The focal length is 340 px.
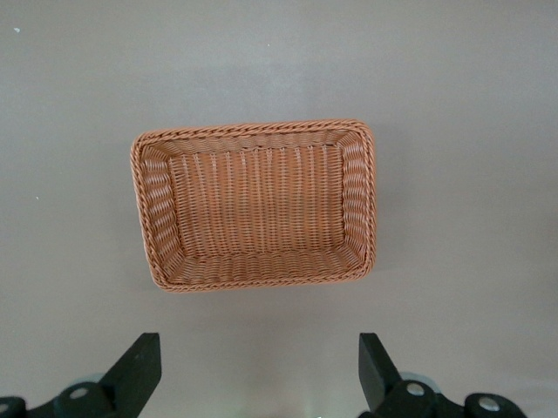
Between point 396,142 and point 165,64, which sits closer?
point 165,64

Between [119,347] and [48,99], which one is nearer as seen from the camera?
[48,99]

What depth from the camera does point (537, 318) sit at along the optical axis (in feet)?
2.030

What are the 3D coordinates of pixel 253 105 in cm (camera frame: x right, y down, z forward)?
(-4.3, -16.4, 51.6)

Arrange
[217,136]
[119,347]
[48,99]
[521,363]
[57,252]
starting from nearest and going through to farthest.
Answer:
[217,136], [48,99], [57,252], [119,347], [521,363]

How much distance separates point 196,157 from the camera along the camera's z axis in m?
0.525

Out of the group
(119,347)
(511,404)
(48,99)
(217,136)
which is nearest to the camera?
(511,404)

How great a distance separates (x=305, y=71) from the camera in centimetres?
50.8

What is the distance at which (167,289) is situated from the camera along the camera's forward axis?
513mm

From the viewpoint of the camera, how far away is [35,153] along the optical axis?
517 millimetres

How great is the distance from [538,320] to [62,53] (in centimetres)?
91.3

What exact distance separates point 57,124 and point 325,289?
0.503 metres

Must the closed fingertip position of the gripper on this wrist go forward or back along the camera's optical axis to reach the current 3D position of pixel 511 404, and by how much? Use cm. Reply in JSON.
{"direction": "back", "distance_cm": 6.8}

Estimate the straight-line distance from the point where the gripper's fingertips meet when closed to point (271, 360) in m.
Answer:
0.497

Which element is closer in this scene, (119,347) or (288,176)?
(288,176)

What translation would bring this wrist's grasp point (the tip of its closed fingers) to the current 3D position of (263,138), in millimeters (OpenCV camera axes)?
(-16, -171, 326)

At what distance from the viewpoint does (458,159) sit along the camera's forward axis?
548 mm

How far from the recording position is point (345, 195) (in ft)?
1.799

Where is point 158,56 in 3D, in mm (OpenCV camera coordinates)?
(-182, -231, 494)

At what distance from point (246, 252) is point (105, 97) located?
1.061 feet

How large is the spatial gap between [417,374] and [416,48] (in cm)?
57.5

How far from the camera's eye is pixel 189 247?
55.9 cm

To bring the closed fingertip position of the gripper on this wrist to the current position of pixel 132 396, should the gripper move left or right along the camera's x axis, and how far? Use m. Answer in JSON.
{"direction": "left", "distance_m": 0.044}

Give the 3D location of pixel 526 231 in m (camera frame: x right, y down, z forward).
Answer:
(0.424, 0.032, 0.581)

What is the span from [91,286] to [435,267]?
59.4 centimetres

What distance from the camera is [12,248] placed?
0.548 meters

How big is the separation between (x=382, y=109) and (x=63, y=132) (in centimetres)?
49.3
